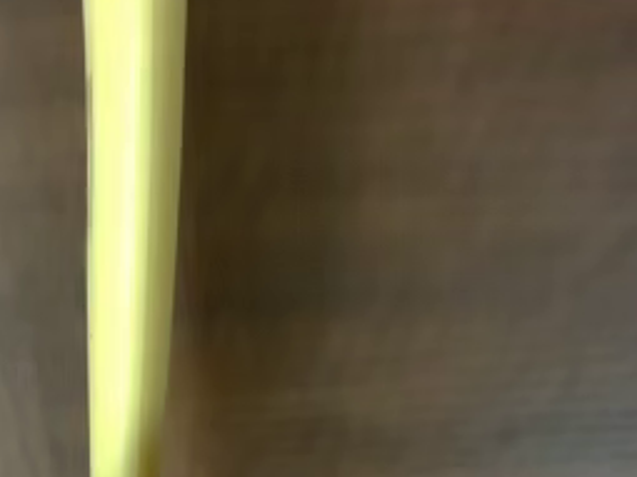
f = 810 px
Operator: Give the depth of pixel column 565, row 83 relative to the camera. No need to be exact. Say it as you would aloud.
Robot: Ten centimetres
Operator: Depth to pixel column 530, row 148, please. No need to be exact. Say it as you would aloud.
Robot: Ten centimetres
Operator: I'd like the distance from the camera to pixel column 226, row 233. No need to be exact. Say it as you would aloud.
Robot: Ten centimetres
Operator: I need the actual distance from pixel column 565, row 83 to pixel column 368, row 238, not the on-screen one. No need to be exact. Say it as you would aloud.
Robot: Three centimetres
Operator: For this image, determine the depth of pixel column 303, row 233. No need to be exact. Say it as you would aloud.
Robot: Ten centimetres
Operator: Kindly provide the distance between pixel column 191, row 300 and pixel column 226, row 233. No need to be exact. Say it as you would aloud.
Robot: One centimetre
